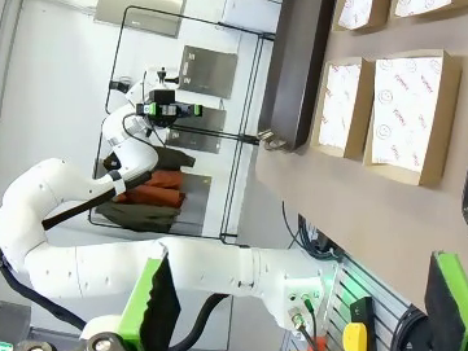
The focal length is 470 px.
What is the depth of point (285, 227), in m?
3.350
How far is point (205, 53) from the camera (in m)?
4.255
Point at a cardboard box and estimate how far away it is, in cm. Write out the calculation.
Pixel: (354, 131)
Opposite edges: (335, 156), (352, 58)
Apparent span = √((352 - 335)² + (156 - 58)²) = 99 px
Real span ≈ 15.0 cm
Depth = focal length · real span / apparent span = 470 · 15.0 / 99 = 71.2 cm
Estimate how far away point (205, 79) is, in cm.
427.3
